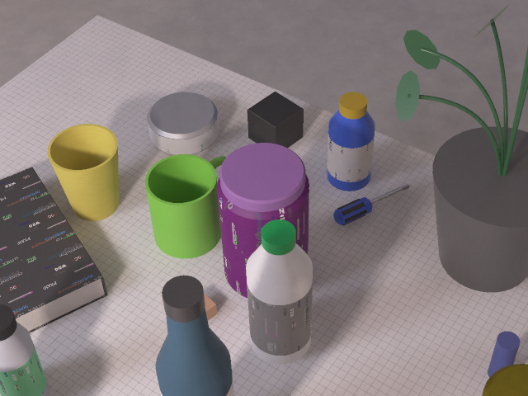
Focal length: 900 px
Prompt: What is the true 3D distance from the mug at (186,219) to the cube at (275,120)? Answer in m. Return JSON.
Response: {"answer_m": 0.192}

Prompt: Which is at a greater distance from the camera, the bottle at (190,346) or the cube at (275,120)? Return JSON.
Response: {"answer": "cube"}

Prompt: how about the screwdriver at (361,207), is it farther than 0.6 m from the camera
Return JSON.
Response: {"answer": true}

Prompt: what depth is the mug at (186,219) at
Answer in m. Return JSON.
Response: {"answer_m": 0.922}

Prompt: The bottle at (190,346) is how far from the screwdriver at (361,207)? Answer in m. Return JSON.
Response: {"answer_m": 0.372}

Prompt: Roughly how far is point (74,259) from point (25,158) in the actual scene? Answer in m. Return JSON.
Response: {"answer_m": 0.208}

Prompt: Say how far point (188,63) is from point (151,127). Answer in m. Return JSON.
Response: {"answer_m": 0.167}

